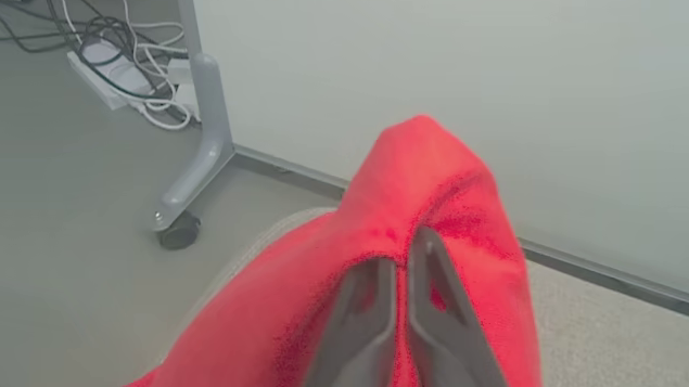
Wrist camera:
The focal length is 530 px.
Comparing the spot at 237,226 with the spot at 128,72, the object at greater depth is the spot at 128,72.
Comparing the spot at 480,29 with the spot at 18,171, the object at greater depth is the spot at 18,171.
Comparing the spot at 37,86 with the spot at 195,220, the object at greater depth is the spot at 37,86.
The scene depth at the spot at 472,124 is 0.682 metres.
